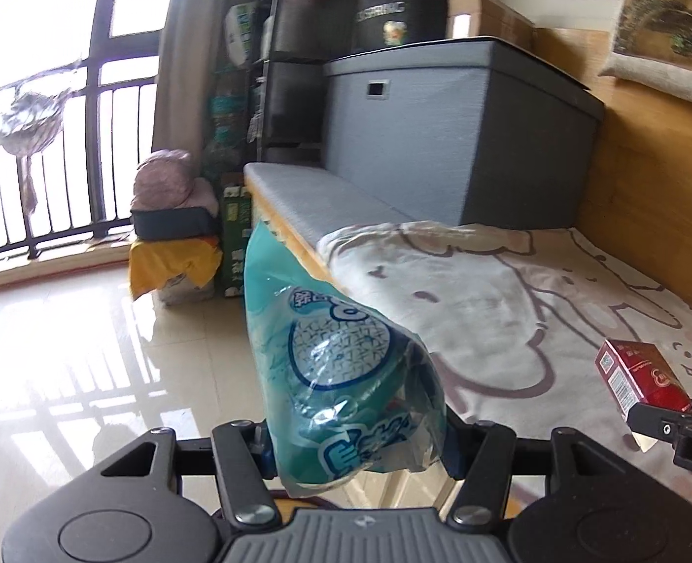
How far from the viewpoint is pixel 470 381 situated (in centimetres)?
27.8

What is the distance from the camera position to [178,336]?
3.866 ft

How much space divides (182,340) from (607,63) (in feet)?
4.66

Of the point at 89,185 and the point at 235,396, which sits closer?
the point at 235,396

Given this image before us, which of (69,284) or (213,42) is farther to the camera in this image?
(69,284)

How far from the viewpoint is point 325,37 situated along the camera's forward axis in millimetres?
1010

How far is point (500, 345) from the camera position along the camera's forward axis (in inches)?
12.96

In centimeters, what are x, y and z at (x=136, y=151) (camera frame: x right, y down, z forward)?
(-101.5, -65.7, 150.5)

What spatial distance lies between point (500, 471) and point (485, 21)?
3.039ft

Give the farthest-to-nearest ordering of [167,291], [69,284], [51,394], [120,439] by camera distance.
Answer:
[69,284]
[167,291]
[51,394]
[120,439]

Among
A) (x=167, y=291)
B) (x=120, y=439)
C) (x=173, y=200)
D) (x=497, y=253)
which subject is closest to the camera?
(x=497, y=253)

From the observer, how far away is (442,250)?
0.53 metres

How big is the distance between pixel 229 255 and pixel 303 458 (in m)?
1.33

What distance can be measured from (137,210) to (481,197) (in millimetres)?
1094

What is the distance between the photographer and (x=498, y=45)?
446 millimetres

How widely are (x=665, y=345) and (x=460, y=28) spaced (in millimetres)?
791

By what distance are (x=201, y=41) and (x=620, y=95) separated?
1.53 meters

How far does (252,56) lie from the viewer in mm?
1309

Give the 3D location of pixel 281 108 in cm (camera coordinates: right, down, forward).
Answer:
(-21.1, -56.4, 108.9)

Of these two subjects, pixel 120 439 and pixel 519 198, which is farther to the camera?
pixel 120 439

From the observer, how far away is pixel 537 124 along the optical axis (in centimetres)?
55.1

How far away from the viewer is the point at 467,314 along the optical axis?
1.237 ft

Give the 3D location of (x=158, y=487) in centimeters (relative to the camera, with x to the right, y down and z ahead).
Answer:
(-4.1, 4.2, 6.2)
